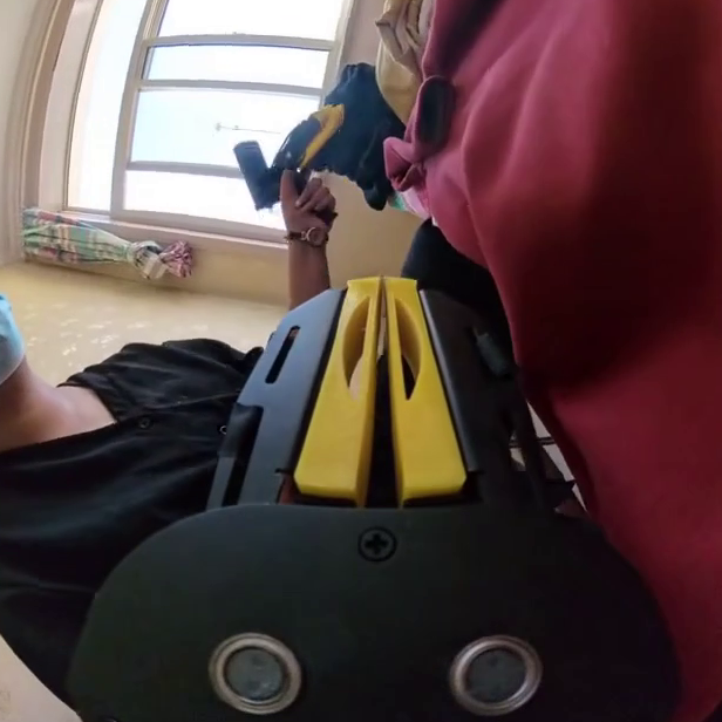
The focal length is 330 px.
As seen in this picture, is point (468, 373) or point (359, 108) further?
point (359, 108)

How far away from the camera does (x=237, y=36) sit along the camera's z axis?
3.669ft

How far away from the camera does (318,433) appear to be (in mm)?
74

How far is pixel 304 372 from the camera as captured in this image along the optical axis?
0.280 feet

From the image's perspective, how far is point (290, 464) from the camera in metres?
0.069

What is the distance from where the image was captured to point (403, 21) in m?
0.382

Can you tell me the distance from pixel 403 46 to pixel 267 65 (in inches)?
54.67

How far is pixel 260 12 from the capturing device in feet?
3.485

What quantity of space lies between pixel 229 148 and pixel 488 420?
1.967 metres

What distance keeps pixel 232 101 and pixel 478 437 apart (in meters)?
2.007

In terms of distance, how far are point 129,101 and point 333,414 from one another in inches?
92.86

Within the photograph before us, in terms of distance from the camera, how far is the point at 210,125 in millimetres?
1401

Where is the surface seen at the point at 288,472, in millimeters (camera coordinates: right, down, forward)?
(-15, 24, 69)

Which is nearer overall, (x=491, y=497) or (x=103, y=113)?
(x=491, y=497)

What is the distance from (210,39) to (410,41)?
64.73 inches

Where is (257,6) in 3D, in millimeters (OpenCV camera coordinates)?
(-621, -1856, 1041)

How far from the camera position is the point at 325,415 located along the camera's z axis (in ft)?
0.254

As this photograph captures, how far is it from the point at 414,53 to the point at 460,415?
66.7 centimetres

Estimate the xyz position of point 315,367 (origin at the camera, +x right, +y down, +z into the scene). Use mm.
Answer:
(-12, 2, 86)

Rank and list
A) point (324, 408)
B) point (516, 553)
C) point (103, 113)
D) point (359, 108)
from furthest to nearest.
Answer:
point (103, 113), point (359, 108), point (324, 408), point (516, 553)

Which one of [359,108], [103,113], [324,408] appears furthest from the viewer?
[103,113]

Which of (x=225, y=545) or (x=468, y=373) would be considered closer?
(x=225, y=545)

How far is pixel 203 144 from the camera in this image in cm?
145.5
